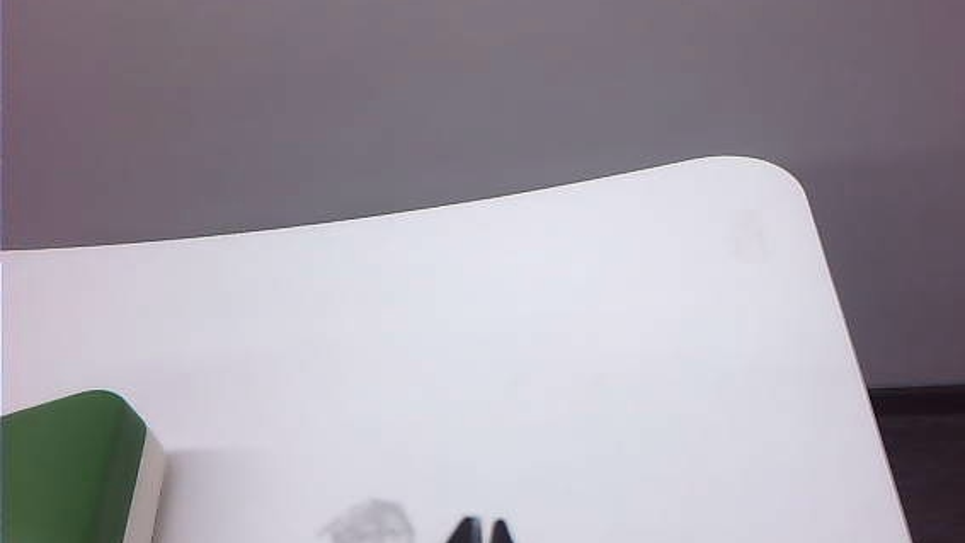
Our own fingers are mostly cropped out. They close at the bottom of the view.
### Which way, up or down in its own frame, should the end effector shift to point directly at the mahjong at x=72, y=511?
It's down in the gripper's frame.

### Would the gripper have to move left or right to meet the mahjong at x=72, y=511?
I'm going with left.

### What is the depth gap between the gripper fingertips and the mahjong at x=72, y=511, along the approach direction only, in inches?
Approximately 4.9 in.

